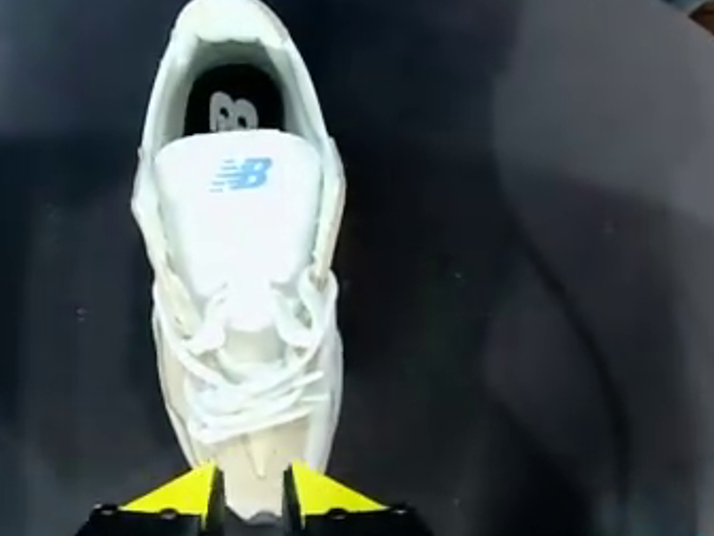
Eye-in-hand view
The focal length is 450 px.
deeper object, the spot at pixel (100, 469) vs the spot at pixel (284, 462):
spot at pixel (100, 469)
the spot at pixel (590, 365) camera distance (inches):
12.8
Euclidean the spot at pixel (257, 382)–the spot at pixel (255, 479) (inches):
2.2
